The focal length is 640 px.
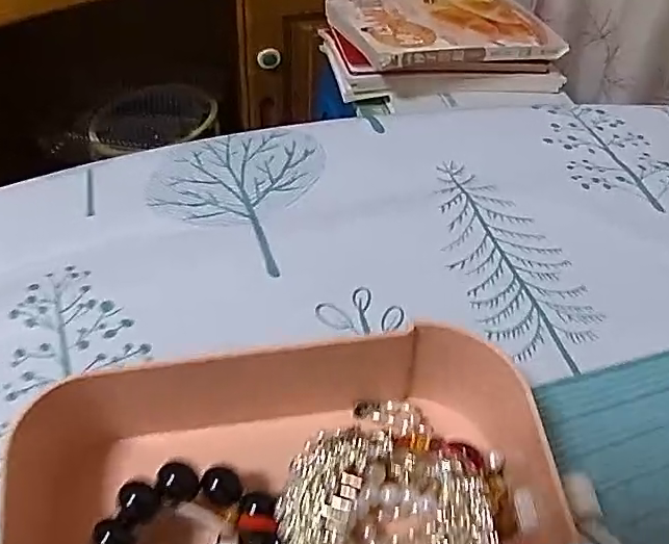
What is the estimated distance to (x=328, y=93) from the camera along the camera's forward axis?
83.3 centimetres

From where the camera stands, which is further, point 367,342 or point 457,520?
point 367,342

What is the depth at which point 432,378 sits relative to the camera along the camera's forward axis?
238 millimetres

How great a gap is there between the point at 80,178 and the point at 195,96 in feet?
2.92

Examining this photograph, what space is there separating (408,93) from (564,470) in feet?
1.81

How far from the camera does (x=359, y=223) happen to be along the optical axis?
324 millimetres

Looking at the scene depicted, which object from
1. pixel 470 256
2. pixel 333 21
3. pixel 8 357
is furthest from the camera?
pixel 333 21

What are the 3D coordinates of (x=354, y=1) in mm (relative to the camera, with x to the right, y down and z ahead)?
(18, -337, 744)

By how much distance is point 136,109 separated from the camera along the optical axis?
1161 mm

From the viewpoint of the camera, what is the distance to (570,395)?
0.26 metres

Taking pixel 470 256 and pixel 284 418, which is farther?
pixel 470 256

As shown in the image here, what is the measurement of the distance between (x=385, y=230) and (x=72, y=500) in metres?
0.19

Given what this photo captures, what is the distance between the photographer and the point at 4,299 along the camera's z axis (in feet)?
0.96

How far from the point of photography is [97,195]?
34.2 cm

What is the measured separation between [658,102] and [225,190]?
0.53m

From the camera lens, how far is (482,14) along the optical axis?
29.14 inches

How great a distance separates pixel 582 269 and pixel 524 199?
0.180 ft

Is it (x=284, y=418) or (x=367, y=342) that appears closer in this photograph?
(x=367, y=342)

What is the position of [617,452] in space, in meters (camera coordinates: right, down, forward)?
(0.117, 0.072, 0.238)

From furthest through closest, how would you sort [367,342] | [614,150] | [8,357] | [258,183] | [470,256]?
[614,150], [258,183], [470,256], [8,357], [367,342]

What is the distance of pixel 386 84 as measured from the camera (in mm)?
695

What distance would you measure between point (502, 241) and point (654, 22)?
46.5cm

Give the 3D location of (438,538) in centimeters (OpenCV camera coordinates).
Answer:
(3.4, 8.7, 19.4)
